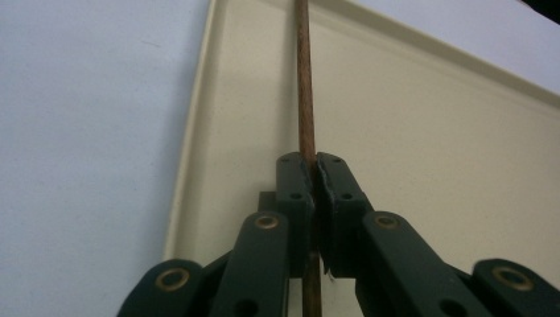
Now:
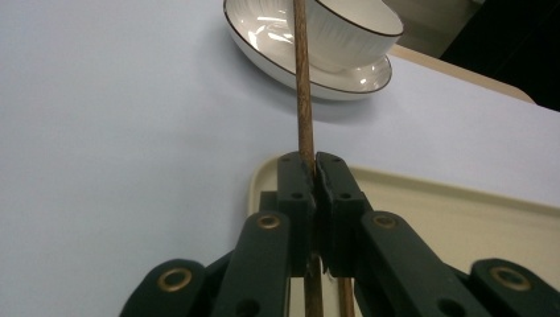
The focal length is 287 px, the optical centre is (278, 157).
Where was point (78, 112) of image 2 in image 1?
out of view
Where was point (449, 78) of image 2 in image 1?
out of view
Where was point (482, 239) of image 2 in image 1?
[464, 101]
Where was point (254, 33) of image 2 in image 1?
out of view
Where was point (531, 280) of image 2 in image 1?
on the gripper
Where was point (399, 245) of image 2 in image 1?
on the gripper
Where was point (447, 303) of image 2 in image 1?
on the gripper
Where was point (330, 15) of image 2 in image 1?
out of view
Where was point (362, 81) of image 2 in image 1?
out of view
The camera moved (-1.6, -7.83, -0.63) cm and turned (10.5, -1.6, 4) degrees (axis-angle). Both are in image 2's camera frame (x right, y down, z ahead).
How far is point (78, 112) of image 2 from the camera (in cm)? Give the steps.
Same point in image 1: out of view, so can't triangulate
Estimated depth ~ 17.3 cm
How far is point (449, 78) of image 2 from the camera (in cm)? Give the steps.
Same point in image 1: out of view, so can't triangulate
Estimated depth ~ 42.3 cm
